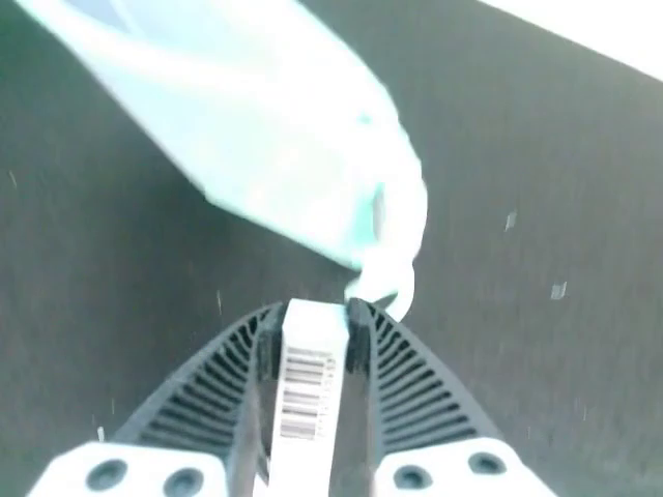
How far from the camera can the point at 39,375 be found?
278 mm

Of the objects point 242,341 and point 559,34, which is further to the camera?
point 559,34

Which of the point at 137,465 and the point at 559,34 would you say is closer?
the point at 137,465

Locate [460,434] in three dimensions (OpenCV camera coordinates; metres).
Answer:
(0.022, 0.035, 0.087)

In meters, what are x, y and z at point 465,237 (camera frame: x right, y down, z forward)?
(0.088, -0.008, 0.332)

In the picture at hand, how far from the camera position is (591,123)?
14.47 inches

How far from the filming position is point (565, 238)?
337 millimetres

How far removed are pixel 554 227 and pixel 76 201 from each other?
1.089 ft

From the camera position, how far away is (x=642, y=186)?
355 millimetres

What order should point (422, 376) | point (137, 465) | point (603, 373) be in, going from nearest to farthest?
point (137, 465), point (422, 376), point (603, 373)

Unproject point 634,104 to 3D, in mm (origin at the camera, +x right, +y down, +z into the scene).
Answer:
(235, -116, 376)

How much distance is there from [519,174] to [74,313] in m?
0.319

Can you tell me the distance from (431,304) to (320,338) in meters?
0.202

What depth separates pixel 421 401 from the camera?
0.095 metres

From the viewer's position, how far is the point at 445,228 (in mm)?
333

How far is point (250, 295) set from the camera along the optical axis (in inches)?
11.90

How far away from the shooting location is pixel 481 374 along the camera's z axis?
11.96 inches

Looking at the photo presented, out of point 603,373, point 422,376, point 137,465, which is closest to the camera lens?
point 137,465

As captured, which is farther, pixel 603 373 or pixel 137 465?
pixel 603 373

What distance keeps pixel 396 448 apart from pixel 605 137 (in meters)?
0.364

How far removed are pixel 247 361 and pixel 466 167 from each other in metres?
0.280

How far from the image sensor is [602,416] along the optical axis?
0.992ft

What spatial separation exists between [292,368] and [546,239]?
0.874ft
